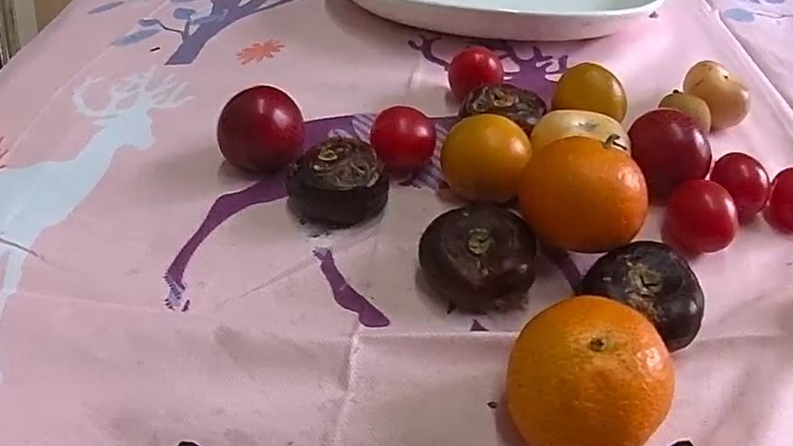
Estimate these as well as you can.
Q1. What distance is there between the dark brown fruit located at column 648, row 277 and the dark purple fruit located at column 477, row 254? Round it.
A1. 6 centimeters.

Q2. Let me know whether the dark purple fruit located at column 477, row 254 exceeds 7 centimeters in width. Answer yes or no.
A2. No.

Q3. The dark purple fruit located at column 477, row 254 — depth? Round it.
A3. 18 centimeters.

